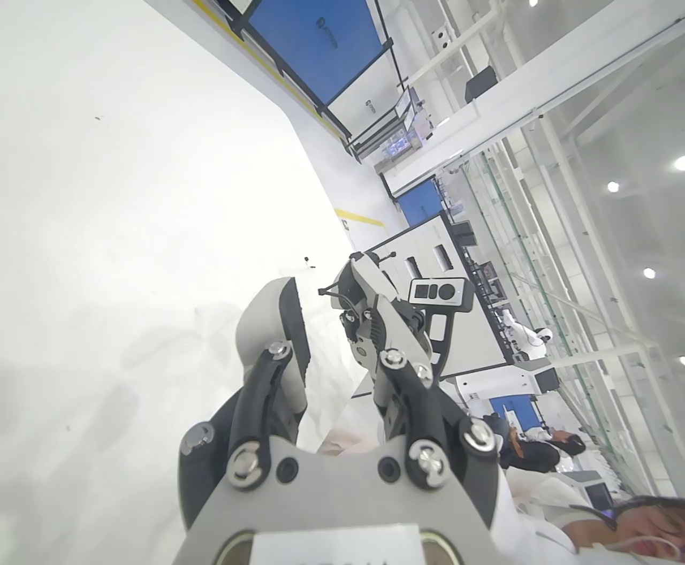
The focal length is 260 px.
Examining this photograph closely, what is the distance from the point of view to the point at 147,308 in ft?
0.577

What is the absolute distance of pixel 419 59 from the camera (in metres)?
3.339

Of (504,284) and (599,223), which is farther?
(504,284)

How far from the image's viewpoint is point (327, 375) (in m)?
0.312

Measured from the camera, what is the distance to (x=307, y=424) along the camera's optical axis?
0.254 metres

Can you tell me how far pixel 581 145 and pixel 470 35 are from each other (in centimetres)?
207.4

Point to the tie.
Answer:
(327, 294)

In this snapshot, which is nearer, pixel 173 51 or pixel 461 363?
pixel 173 51

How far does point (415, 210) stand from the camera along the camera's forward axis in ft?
14.763

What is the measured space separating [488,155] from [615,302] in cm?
297.1

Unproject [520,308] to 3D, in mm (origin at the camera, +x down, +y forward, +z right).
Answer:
(164, 4322, 3272)

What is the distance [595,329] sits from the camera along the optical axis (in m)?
3.836

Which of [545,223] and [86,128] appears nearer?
[86,128]

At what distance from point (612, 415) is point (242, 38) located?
21.741ft

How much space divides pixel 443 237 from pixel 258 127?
85.1cm

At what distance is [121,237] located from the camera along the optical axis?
18.0cm

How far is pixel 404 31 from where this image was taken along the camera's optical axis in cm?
318.4

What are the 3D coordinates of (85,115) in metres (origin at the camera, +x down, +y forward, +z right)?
(-0.148, 0.188, -0.205)
